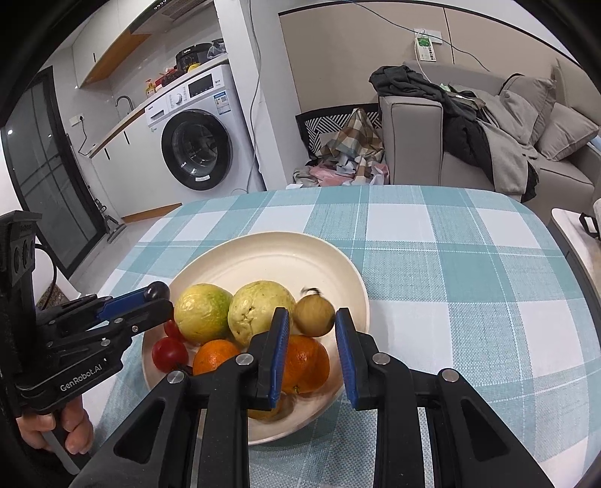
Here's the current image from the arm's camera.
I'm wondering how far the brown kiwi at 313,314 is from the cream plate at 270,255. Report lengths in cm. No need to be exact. Roughly 13 cm
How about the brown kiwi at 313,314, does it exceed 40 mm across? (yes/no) No
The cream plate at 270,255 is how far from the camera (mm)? Roughly 234 mm
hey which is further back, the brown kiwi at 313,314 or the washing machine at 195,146 The washing machine
